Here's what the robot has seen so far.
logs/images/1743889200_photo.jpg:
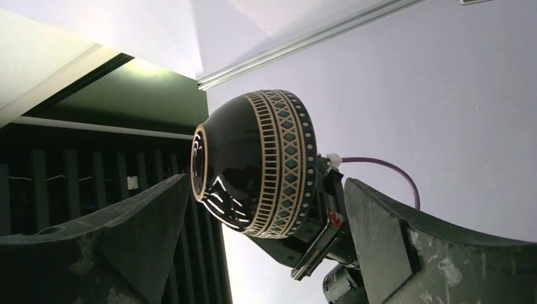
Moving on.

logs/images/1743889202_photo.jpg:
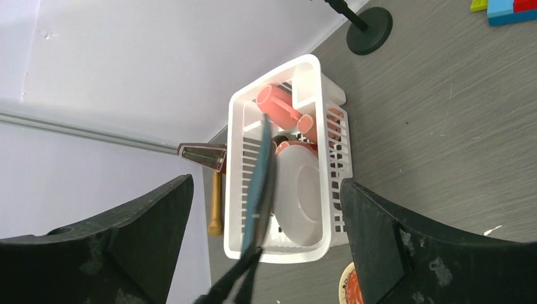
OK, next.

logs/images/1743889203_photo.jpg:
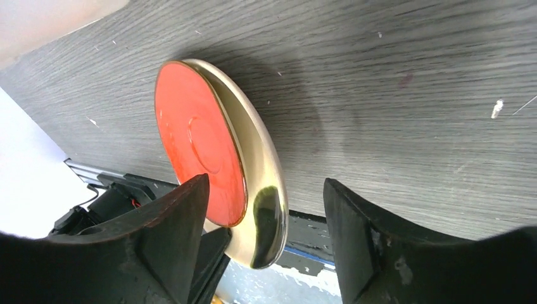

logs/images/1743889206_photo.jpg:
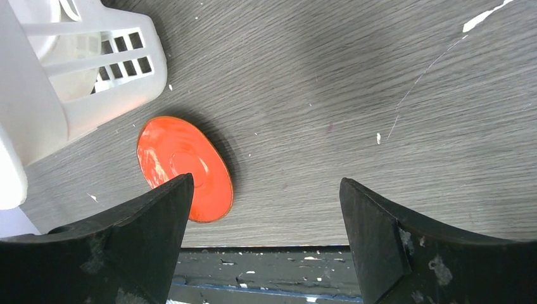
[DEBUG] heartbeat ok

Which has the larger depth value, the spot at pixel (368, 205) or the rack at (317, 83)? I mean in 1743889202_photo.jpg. The rack at (317, 83) is more distant.
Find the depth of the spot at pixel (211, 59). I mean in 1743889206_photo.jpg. It's about 22.3 centimeters away.
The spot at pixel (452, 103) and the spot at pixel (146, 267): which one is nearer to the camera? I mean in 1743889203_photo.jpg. The spot at pixel (146, 267) is the nearer one.
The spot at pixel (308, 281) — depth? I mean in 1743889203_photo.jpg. About 32.0 centimeters from the camera.
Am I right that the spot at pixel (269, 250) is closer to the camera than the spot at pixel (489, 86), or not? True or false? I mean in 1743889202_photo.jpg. False
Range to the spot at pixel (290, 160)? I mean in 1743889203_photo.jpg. I'd estimate 19.7 centimeters.
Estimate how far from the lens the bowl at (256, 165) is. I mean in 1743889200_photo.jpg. Roughly 16.1 centimeters from the viewpoint.
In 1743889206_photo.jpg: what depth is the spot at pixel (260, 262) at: It's about 31.5 centimeters away.
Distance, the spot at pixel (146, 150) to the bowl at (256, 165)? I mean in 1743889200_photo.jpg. It comes to 221.6 centimeters.
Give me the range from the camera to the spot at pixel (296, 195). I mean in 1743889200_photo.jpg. About 16.4 centimeters from the camera.
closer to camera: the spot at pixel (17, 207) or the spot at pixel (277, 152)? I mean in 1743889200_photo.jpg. The spot at pixel (277, 152) is closer to the camera.
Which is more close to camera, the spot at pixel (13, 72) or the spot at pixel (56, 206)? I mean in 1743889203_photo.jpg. That would be the spot at pixel (13, 72).
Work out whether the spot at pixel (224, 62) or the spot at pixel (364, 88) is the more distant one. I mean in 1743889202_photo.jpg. Probably the spot at pixel (224, 62).
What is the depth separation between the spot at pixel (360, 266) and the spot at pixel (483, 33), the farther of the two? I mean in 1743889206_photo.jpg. The spot at pixel (483, 33) sits 2.9 centimeters further back.
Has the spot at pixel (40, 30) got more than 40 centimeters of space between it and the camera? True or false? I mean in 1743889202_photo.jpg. True
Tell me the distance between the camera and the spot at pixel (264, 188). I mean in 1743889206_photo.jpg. Estimated at 26.2 centimeters.
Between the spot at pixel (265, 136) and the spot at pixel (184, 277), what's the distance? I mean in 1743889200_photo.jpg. The distance is about 234.4 centimeters.
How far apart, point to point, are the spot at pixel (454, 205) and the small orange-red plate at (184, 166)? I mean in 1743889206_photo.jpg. Best guess: 23.1 centimeters.
